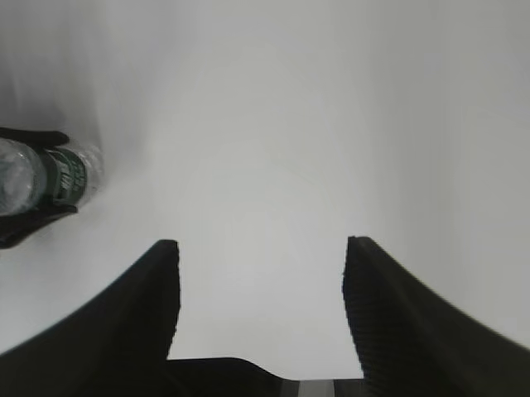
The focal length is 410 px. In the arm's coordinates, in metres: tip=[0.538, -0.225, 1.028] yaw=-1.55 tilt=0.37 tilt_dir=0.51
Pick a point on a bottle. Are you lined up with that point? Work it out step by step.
Bottle: at (45, 177)
Where the gripper would land: (307, 184)
Offset right in the image: about -0.191 m
Offset up in the image: about 0.012 m
Image right, in the arm's axes = (cos(yaw), sin(yaw)) = (cos(-1.55), sin(-1.55)) = (0.021, -1.000)
Image up, in the arm's axes = (-sin(yaw), cos(yaw)) = (1.000, 0.021)
Move = offset right * image right + offset up * image up = -0.191 * (0.021, -1.000) + 0.012 * (1.000, 0.021) = (0.008, 0.191) m
Target = tip + move = (0.538, -0.225) + (0.008, 0.191) = (0.546, -0.034) m
Distance to move = sqrt(0.008^2 + 0.191^2) = 0.191 m
Lined up (within 0.02 m)? 0.191 >= 0.02, so no
